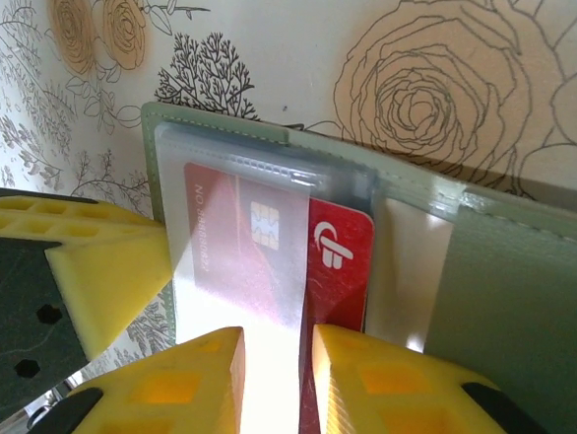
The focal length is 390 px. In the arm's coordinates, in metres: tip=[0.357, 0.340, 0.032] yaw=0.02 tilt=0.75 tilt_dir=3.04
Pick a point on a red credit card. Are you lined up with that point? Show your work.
Red credit card: at (342, 256)
Spot straight below the gripper: (296, 331)
Error right in the image ≈ 0.013 m
Error up in the image ≈ 0.026 m
Image right, in the arm's axes = (cos(yaw), sin(yaw)) = (cos(0.02), sin(0.02)) = (1.000, 0.020)
Image up, in the arm's axes = (-sin(yaw), cos(yaw)) = (-0.020, 1.000)
Move = error right * image right + error up * image up = 0.013 * (1.000, 0.020) + 0.026 * (-0.020, 1.000) = (0.012, 0.026) m
Target = tip + move = (0.357, 0.340) + (0.012, 0.026) = (0.369, 0.366) m
Length of the move = sqrt(0.012^2 + 0.026^2) = 0.029 m
Lined up (within 0.02 m)? 0.029 >= 0.02, so no
